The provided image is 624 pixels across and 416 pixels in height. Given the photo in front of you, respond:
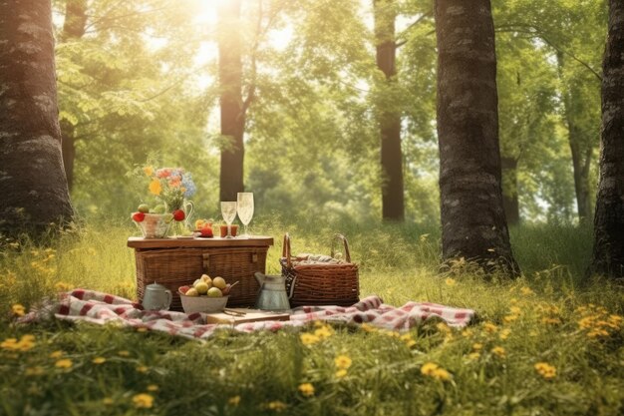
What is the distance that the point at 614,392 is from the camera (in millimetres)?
3234

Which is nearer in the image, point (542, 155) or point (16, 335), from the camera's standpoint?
point (16, 335)

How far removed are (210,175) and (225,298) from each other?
21.1 metres

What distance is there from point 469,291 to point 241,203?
2197 mm

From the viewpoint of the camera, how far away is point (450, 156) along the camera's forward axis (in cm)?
734

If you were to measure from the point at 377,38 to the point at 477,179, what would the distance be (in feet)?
28.3

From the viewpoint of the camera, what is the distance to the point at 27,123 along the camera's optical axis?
284 inches

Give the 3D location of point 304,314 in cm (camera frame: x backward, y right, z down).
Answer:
(-504, -6, 84)

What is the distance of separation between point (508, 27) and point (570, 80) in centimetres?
257

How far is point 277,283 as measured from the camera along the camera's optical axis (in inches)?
217

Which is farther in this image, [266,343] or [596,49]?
[596,49]

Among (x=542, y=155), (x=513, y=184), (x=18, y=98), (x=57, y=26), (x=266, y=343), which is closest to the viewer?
(x=266, y=343)

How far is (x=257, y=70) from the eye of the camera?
14.0 meters

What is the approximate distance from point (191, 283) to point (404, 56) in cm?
1126

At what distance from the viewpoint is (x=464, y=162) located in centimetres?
724

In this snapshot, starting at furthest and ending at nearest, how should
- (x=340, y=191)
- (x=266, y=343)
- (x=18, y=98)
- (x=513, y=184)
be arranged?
1. (x=340, y=191)
2. (x=513, y=184)
3. (x=18, y=98)
4. (x=266, y=343)

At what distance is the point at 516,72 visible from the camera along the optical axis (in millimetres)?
16250

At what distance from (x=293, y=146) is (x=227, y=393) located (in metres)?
18.3

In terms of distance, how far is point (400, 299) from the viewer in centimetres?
586

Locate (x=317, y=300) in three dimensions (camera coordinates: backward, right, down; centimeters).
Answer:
(-566, 5, 82)

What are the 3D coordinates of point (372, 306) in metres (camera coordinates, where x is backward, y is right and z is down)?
(-5.47, 0.52, 0.84)

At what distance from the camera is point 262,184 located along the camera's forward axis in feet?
158

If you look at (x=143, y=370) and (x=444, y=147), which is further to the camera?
(x=444, y=147)
